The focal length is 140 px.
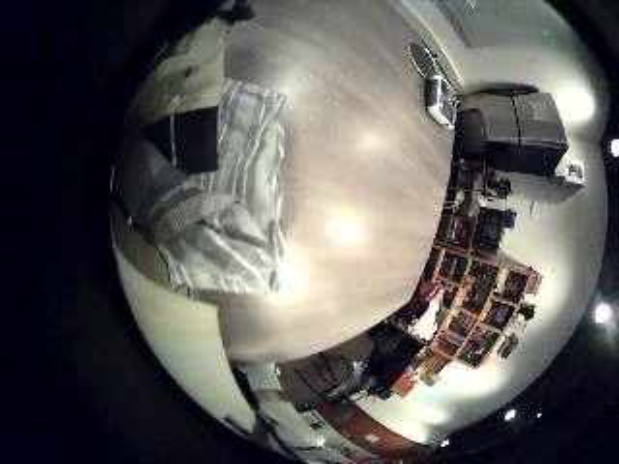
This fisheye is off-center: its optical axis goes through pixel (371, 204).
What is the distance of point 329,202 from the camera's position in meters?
0.23

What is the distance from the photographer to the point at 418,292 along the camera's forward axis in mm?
1270

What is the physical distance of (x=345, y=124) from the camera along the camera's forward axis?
22.6 cm

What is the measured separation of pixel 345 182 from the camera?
0.24 meters

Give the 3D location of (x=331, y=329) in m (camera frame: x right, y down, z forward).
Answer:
(-0.093, 0.296, 0.268)

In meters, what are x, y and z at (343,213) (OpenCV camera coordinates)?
(-0.049, 0.016, 0.252)

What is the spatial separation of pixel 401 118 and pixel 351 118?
0.15 meters

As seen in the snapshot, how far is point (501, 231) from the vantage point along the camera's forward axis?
1.46 m

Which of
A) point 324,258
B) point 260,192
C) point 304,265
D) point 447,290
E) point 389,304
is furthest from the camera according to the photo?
point 447,290

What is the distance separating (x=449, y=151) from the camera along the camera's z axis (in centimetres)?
54.6

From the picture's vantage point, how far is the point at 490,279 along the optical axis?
1.41 metres

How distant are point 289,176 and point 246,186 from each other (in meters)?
0.06

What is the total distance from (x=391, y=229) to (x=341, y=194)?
16.5 cm

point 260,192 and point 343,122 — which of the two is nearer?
point 260,192

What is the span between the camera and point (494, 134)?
1223 millimetres

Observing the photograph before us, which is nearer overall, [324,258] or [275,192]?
[275,192]

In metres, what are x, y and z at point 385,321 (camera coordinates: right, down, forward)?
(0.226, 1.814, 1.847)

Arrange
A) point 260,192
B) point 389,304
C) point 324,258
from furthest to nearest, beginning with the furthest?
point 389,304 → point 324,258 → point 260,192

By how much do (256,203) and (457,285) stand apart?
207.3cm

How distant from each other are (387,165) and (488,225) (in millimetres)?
2045

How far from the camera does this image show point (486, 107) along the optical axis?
1.25 metres

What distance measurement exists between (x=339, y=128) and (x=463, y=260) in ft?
7.45

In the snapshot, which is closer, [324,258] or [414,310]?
[324,258]
